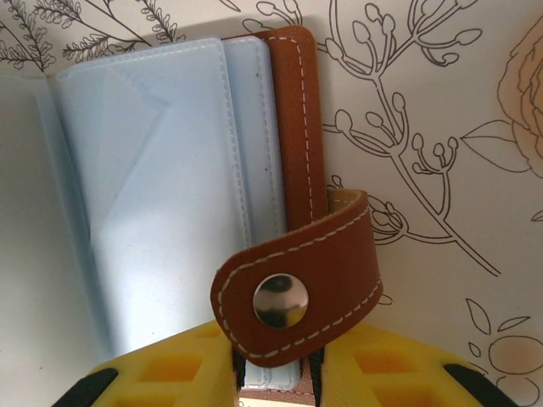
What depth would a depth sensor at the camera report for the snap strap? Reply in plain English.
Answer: The picture puts the snap strap at a depth of 6.1 cm.
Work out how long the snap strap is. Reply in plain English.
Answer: A ruler laid along the snap strap would read about 3.7 cm.
